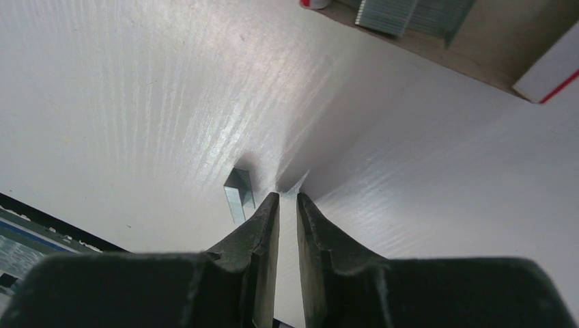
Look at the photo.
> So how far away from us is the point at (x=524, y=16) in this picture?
6.8 cm
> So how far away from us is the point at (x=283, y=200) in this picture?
15.6 cm
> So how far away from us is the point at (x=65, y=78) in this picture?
13.3 cm
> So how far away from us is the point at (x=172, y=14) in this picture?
9.6 cm
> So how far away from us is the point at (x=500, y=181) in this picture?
10.8 cm
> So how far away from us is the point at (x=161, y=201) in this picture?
19.6 cm
